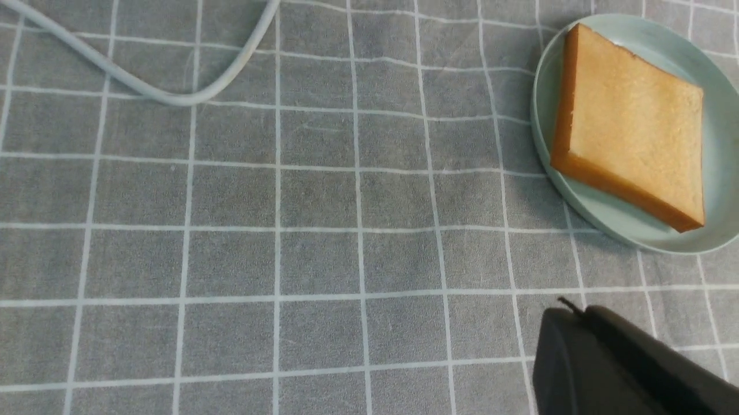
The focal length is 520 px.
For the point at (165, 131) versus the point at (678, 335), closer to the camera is the point at (165, 131).
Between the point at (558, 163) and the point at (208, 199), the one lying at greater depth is the point at (558, 163).
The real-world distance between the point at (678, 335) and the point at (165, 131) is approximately 35 cm.
